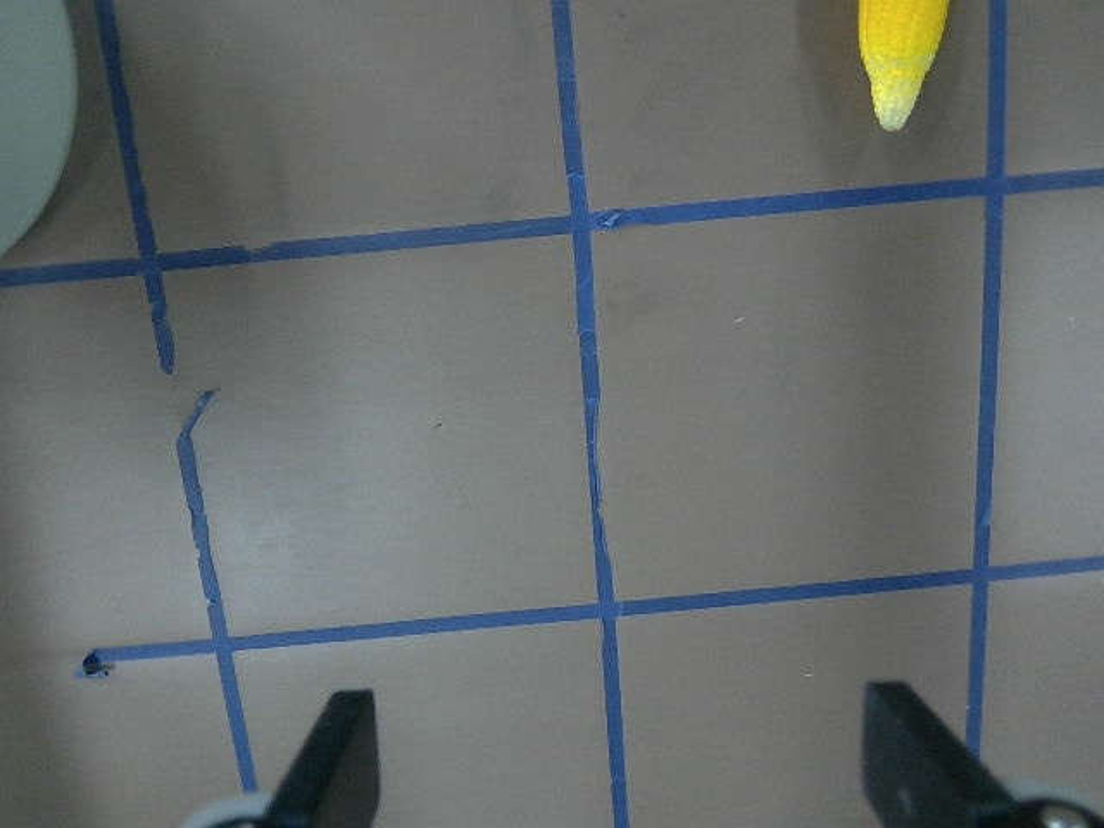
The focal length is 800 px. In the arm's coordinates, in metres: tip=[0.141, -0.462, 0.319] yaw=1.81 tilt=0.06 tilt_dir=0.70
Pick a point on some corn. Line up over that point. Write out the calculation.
Corn: pixel (899, 30)
Spot straight below the gripper: (565, 429)
Error right in the image ~ 0.170 m
Error up in the image ~ 0.207 m
Image right, in the arm's axes = (cos(yaw), sin(yaw)) = (cos(1.81), sin(1.81)) = (-0.237, 0.972)
Image up, in the arm's axes = (-sin(yaw), cos(yaw)) = (-0.972, -0.237)
Move = error right * image right + error up * image up = 0.170 * (-0.237, 0.972) + 0.207 * (-0.972, -0.237) = (-0.241, 0.116) m
New position = tip + move = (0.141, -0.462) + (-0.241, 0.116) = (-0.100, -0.346) m
Distance to move = sqrt((-0.241)**2 + 0.116**2) = 0.267 m
Lined up before moving (within 0.02 m)? 0.267 >= 0.02, so no
